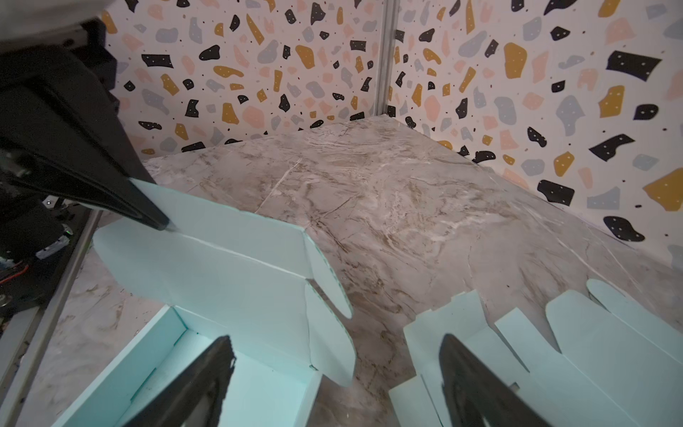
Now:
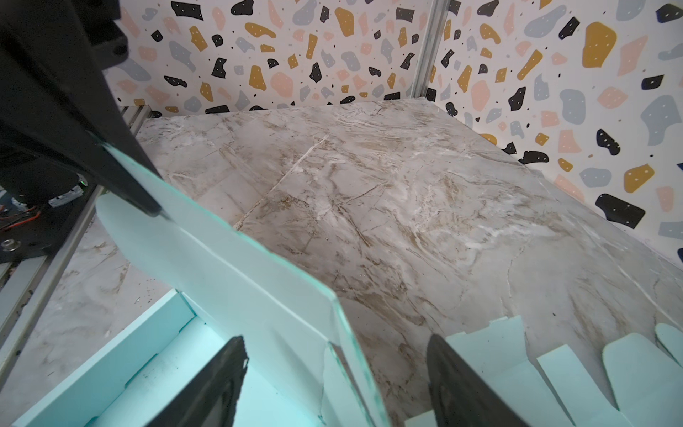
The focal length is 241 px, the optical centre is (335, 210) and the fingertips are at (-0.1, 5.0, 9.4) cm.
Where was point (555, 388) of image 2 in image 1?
[511, 344]
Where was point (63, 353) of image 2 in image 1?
[69, 391]
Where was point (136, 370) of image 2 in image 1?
[139, 385]
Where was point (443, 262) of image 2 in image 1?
[413, 257]
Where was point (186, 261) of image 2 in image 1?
[185, 266]
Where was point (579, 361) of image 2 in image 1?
[527, 319]
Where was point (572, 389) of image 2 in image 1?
[524, 343]
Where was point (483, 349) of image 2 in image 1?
[449, 321]
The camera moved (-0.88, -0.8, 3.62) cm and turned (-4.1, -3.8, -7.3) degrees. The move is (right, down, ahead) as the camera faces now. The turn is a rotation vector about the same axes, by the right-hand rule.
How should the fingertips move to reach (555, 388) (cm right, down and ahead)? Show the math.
Same point in image 1: (511, 344)
Lens distortion: small
Corrected for the turn = (511, 344) rotated by (4.1, 3.8, 7.3) degrees = (511, 350)
Disparity in x = 511 − 555 = -44 px
Pixels from centre = 511 − 335 = 176 px
Depth = (focal length × move right − pixels from centre × move ahead) / disparity = (241 × (-0.88) − 176 × 3.62) / (-44) = (-212.08 − 637.12) / (-44) = -849.2 / (-44) = 19.3 cm
Right of the camera ≈ 17.7 cm
Down from the camera ≈ 13.4 cm
From the fingertips = (right, down, depth) − fingertips = (17.7, 13.4, 19.3) − (-0.1, 5.0, 9.4) = (17.8, 8.4, 9.9) cm
Between the fingers? no
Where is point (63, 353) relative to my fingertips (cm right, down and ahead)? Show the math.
Same point in image 1: (69, 391)
Lens distortion: small
Corrected for the turn = (69, 391) rotated by (4.1, 3.8, 7.3) degrees = (95, 325)
Disparity in x = 95 − 63 = 32 px
Pixels from centre = 95 − 335 = -240 px
Depth = (focal length × move right − pixels from centre × move ahead) / disparity = (241 × (-0.88) − (-240) × 3.62) / 32 = (-212.08 − (-868.8)) / 32 = 656.72 / 32 = 20.5 cm
Right of the camera ≈ -23.2 cm
Down from the camera ≈ 11.4 cm
From the fingertips = (right, down, depth) − fingertips = (-23.2, 11.4, 20.5) − (-0.1, 5.0, 9.4) = (-23.1, 6.4, 11.1) cm
Between the fingers? no
